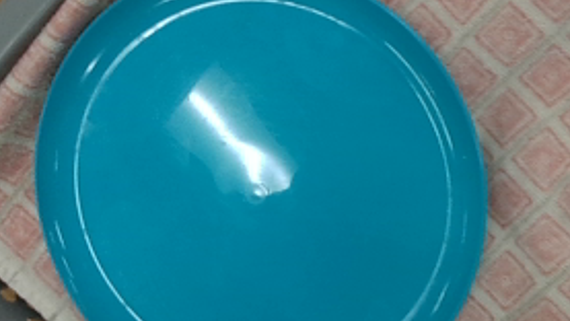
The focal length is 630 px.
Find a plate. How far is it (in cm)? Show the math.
Position in the image: (262, 188)
Endpoints: (38, 185), (484, 185)
Size in the image = 484 - 38 = 446 px
Physical size ≈ 17.6 cm
Depth = focal length · physical size / size in the image = 630 · 17.6 / 446 = 24.9 cm
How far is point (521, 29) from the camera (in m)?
0.23
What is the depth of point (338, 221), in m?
0.24
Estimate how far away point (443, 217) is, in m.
0.24
